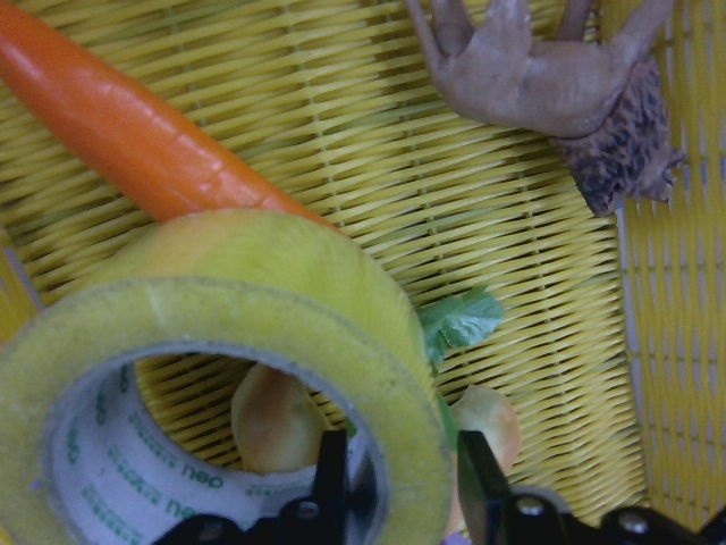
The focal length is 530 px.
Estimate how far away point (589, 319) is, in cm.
23.6
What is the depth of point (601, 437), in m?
0.26
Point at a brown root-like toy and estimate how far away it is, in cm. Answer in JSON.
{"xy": [534, 67], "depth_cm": 16.2}
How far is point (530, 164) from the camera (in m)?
0.20
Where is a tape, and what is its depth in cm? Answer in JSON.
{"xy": [260, 273], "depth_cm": 11.3}
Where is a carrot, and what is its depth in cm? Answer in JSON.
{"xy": [125, 136], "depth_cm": 14.4}
